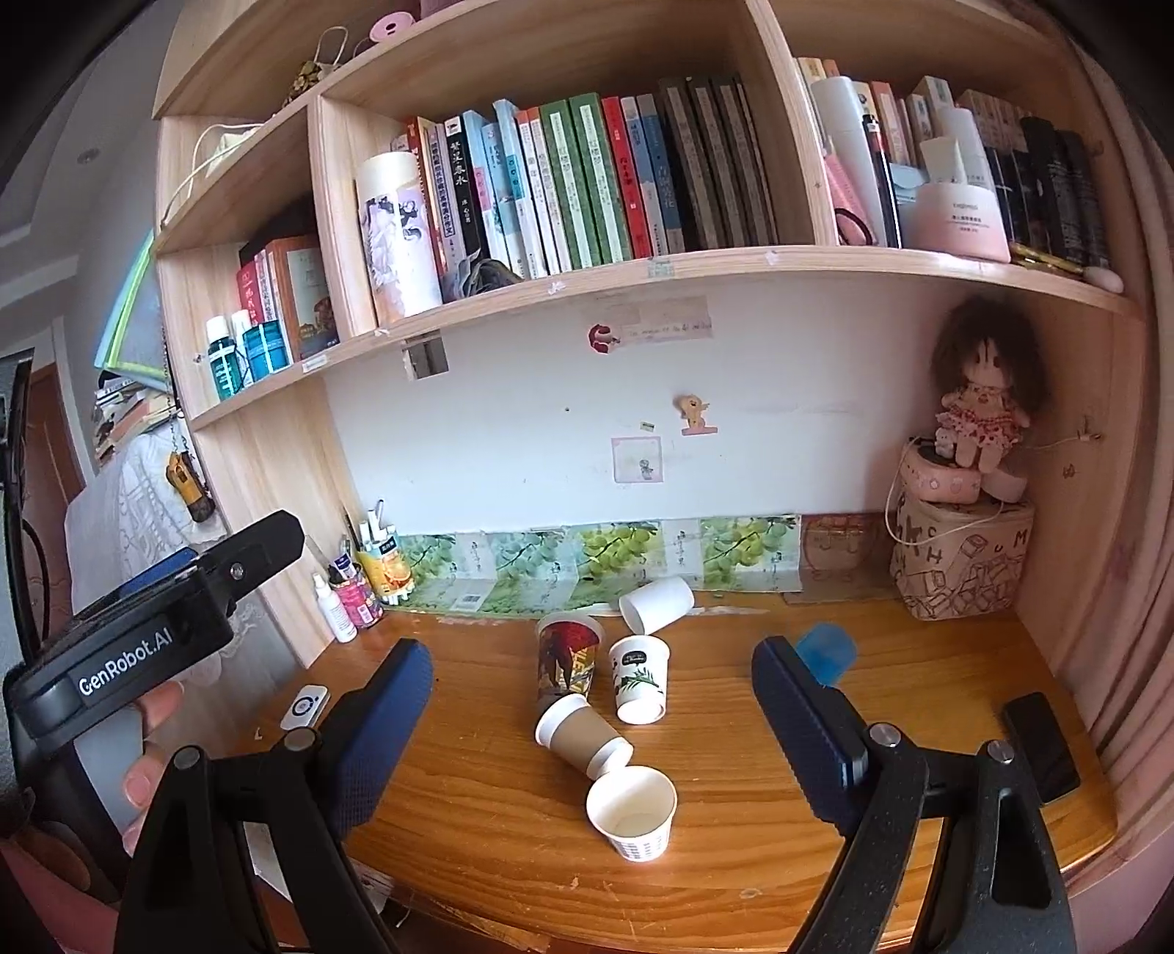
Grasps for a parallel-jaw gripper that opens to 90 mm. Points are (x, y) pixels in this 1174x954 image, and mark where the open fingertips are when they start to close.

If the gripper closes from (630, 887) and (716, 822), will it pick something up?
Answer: No

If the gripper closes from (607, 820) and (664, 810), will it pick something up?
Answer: No

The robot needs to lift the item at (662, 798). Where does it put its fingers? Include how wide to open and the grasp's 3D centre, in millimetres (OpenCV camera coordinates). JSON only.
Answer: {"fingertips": [[586, 834], [687, 809]], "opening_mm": 90, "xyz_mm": [38, 264, 328]}

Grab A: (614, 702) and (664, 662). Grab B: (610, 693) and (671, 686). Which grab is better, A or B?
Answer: B

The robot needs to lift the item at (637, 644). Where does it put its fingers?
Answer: [[605, 685], [675, 677]]

